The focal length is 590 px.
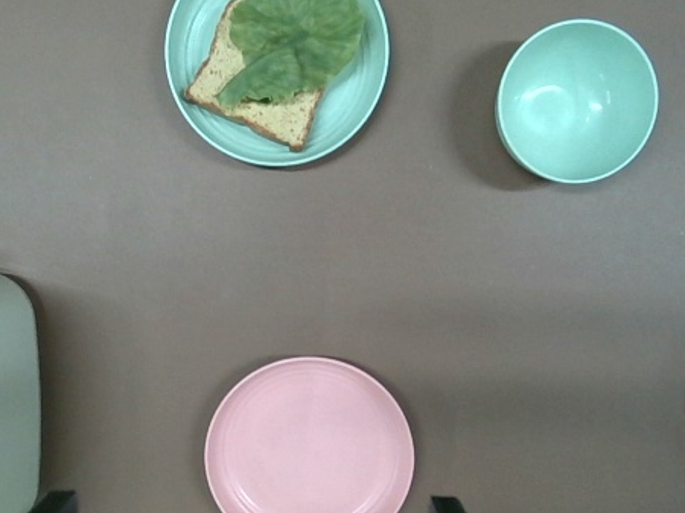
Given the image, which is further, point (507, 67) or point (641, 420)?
point (641, 420)

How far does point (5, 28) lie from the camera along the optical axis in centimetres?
53.7

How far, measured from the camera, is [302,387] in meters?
0.56

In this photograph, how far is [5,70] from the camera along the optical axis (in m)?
0.54

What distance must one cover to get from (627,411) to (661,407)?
3.3 cm

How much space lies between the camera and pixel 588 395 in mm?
587

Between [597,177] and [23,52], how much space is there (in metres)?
0.53

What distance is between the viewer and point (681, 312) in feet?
1.94

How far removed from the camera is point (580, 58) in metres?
0.55

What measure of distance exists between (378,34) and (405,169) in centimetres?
12.2

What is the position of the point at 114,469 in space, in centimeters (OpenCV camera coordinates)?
(-22.6, 21.2, 55.4)

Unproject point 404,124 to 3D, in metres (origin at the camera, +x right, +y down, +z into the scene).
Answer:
(0.056, -0.122, 0.567)

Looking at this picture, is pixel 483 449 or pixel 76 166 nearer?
pixel 76 166

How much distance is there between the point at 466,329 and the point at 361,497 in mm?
193

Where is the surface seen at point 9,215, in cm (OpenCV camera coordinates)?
(-31.7, -4.0, 54.0)

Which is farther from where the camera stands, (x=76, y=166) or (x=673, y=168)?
(x=673, y=168)

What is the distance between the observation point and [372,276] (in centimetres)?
56.9

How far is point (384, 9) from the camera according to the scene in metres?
0.56

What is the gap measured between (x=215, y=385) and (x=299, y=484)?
0.420 feet

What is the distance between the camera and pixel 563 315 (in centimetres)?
58.3

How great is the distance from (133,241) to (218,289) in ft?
0.31
